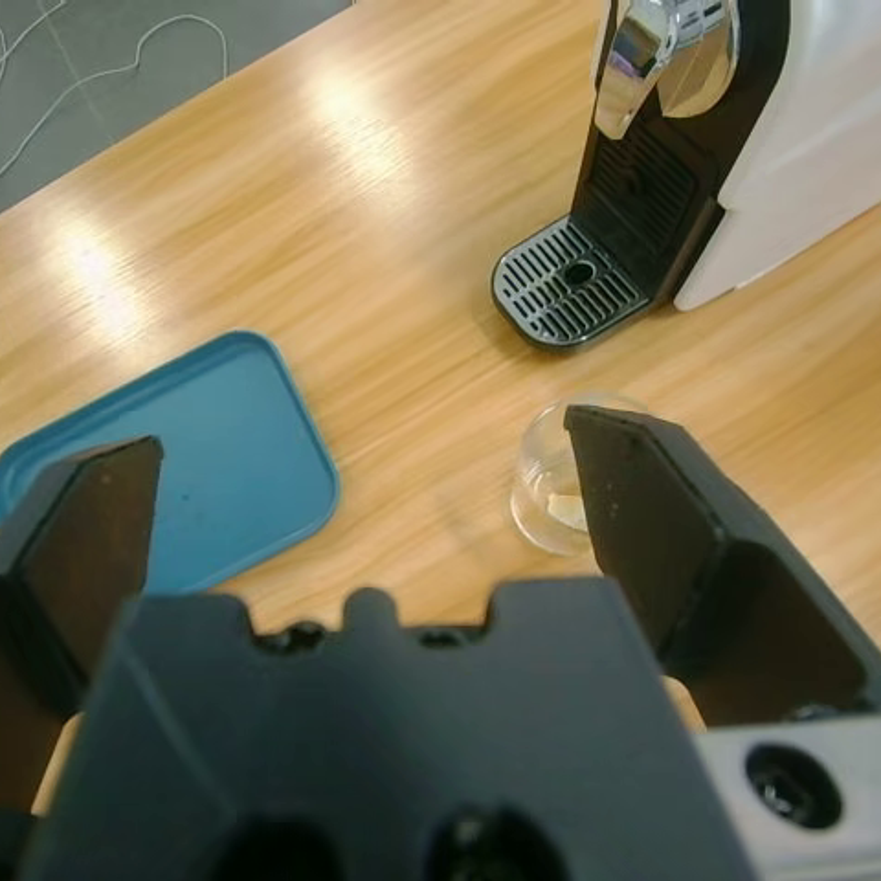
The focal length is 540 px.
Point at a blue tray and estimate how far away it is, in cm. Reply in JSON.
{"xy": [250, 476], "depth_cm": 37.9}
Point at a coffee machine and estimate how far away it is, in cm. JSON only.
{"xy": [755, 123], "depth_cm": 21.8}
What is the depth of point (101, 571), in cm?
9.3
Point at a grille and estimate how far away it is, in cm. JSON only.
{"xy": [560, 285], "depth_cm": 35.6}
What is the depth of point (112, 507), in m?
0.10
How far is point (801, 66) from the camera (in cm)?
18.9
